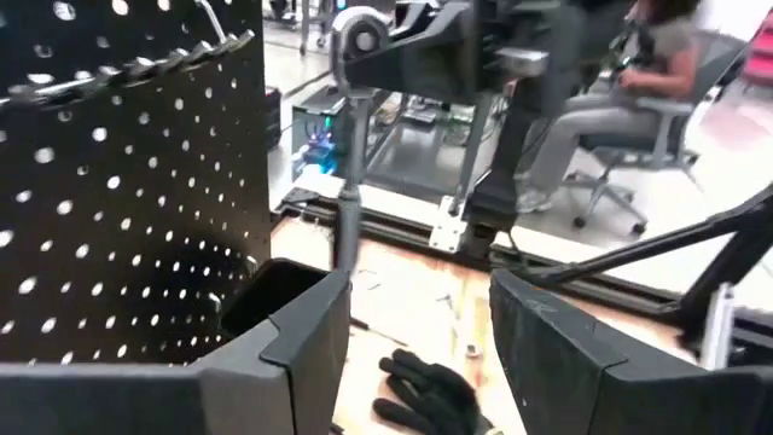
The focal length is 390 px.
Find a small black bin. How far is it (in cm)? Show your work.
Location: (272, 290)
Opposite edges: (220, 323), (303, 263)
Span in pixels = sqrt((303 - 220)**2 + (323 - 263)**2) = 102 px
True span ~ 8.7 cm
Distance from the camera = focal length * true span / span in pixels = 390 * 8.7 / 102 = 33.3 cm
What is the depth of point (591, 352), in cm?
6.3
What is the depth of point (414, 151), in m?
2.912
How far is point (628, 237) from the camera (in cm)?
255.6
